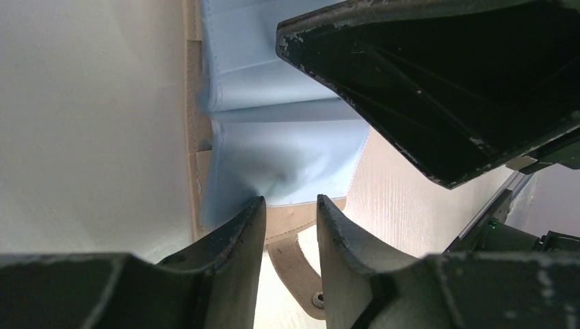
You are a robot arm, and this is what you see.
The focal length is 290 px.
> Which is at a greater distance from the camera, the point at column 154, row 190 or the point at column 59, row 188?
point at column 154, row 190
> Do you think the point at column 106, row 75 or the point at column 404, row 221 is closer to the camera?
point at column 106, row 75
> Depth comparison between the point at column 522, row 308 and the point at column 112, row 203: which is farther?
point at column 112, row 203
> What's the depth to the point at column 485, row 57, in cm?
7.2
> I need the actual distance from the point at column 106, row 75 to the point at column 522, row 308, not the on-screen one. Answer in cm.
11.6
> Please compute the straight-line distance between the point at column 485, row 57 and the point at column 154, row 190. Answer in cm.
11.8
